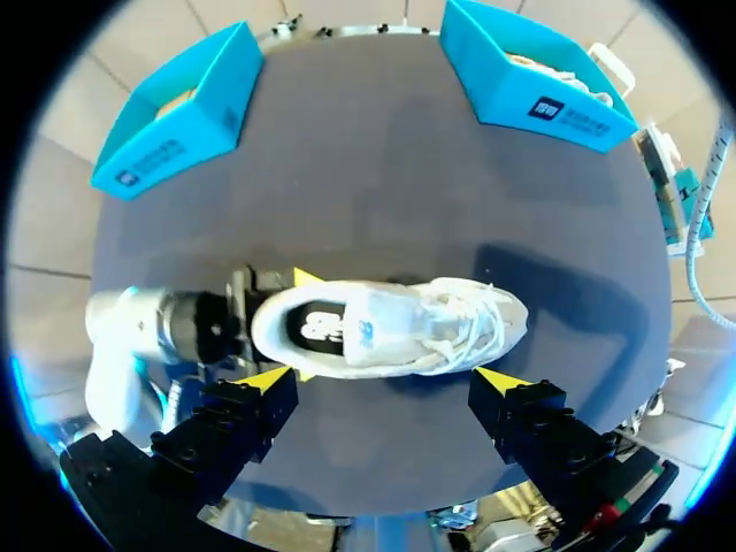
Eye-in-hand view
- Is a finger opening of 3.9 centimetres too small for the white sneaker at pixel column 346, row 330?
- yes
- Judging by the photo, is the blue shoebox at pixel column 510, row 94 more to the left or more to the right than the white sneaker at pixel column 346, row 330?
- right
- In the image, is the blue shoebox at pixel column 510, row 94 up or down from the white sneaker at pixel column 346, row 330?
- up
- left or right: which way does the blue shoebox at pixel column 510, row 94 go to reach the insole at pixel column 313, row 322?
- left
